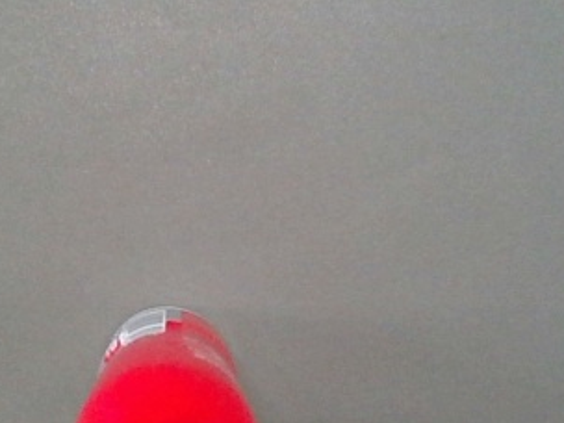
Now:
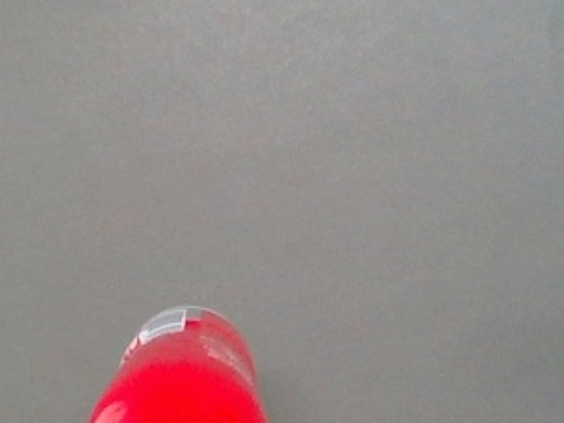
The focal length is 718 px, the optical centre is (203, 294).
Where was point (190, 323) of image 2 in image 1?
moved
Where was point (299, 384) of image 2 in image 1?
[254, 364]
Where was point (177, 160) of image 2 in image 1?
out of view
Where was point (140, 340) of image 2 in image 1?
moved
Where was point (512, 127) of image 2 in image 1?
out of view
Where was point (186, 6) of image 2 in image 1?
out of view
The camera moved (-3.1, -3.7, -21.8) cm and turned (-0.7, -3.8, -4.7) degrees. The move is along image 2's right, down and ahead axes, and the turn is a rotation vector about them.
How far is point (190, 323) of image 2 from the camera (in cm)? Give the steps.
In image 1: it moved, so can't triangulate
Depth ≈ 24.3 cm
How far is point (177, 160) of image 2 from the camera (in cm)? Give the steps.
In image 1: out of view, so can't triangulate
Depth ≈ 49.9 cm
